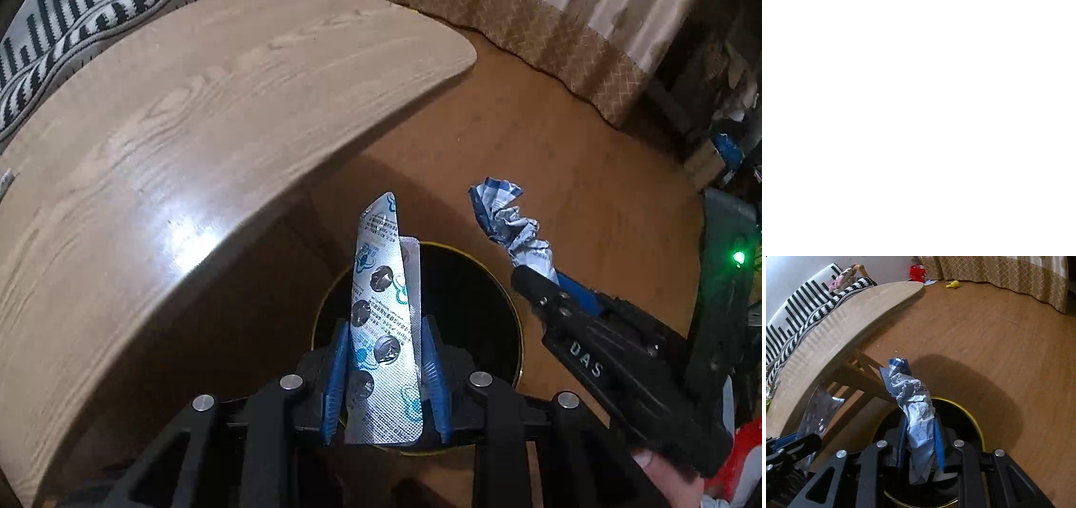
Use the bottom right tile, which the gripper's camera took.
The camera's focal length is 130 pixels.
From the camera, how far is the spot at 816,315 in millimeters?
~676 millimeters
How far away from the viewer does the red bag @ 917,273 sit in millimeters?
~1539 millimeters
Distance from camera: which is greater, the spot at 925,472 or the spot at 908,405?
the spot at 908,405
